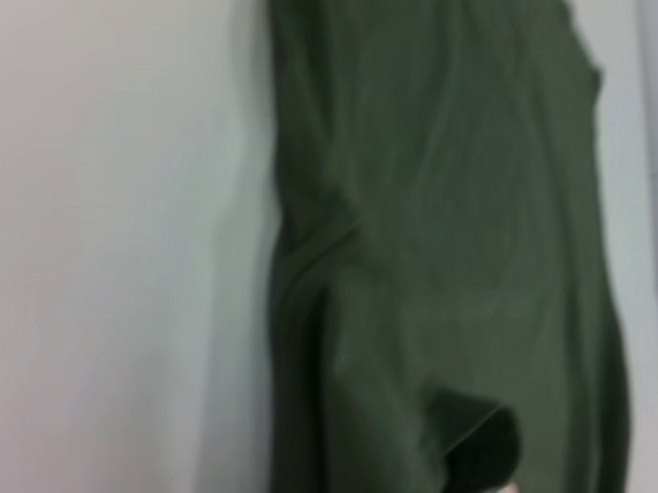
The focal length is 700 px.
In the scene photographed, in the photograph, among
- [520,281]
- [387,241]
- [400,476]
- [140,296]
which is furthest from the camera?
[520,281]

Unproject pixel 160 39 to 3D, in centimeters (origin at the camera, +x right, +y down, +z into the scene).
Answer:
(-4.7, -5.8, 19.9)

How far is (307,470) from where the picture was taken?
0.23 meters

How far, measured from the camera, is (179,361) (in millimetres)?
188

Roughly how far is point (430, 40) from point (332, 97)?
0.13m

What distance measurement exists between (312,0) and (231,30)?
1.60 inches

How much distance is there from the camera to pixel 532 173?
0.49 metres

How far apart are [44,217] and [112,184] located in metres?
0.02

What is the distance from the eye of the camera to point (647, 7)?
1.09m

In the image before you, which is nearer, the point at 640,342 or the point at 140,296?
the point at 140,296

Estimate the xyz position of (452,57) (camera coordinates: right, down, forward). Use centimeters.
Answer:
(6.7, -10.3, 38.6)

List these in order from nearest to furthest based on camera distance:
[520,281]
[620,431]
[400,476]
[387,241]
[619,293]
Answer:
[400,476] < [387,241] < [520,281] < [620,431] < [619,293]

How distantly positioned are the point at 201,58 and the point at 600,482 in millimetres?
416

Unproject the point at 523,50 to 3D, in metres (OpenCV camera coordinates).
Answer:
(0.139, -0.141, 0.509)

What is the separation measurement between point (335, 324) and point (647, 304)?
28.13 inches

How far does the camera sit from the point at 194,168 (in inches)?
7.98

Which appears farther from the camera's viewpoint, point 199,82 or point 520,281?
point 520,281

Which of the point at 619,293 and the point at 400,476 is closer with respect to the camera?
the point at 400,476

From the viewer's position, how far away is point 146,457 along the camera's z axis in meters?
0.17

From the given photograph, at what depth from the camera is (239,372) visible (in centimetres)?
20.8

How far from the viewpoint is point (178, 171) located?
19.7 cm

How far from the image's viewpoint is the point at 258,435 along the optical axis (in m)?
0.21

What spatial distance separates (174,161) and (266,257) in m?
0.05
